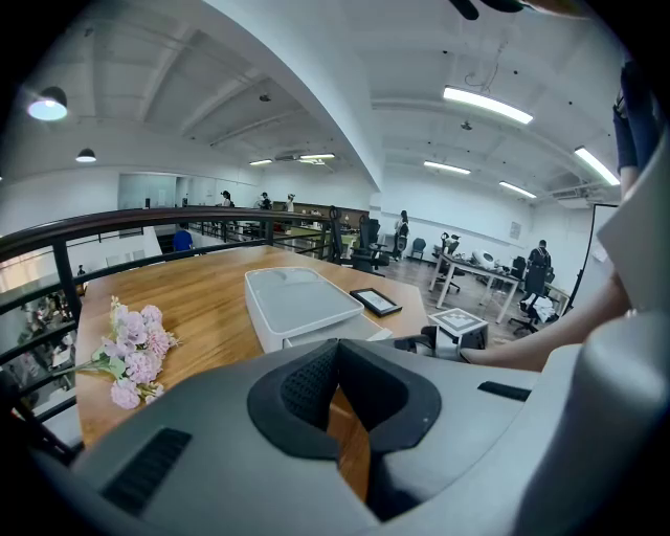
From the viewpoint of this photo, pixel <336, 254> is 2.0 meters away.
The camera sees pixel <415, 273> at a depth of 3.8 meters.
The distance of pixel <336, 254> from pixel <374, 160> is about 3.0 meters.
Depth comparison of pixel <315, 130> and pixel <329, 191>: the farther is pixel <329, 191>.
